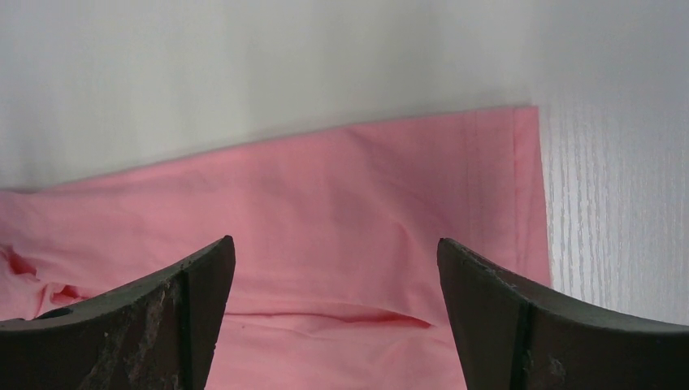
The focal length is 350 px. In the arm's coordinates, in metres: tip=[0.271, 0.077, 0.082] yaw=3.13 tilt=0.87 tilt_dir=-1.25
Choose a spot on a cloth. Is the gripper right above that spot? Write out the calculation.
Cloth: pixel (341, 220)
Spot straight below the gripper: (379, 224)
Gap right in the image ≈ -0.024 m
Gap up in the image ≈ 0.001 m
Image right, in the arm's axes = (cos(yaw), sin(yaw)) = (cos(3.13), sin(3.13)) = (-1.000, 0.012)
Image up, in the arm's axes = (-sin(yaw), cos(yaw)) = (-0.012, -1.000)
Move = gap right × image right + gap up × image up = -0.024 × (-1.000, 0.012) + 0.001 × (-0.012, -1.000) = (0.024, -0.001) m
New position = tip + move = (0.271, 0.077) + (0.024, -0.001) = (0.295, 0.076) m
Distance to move = √(0.024² + (-0.001)²) = 0.024 m
Lined up (within 0.02 m)? 0.024 ≥ 0.02, so no
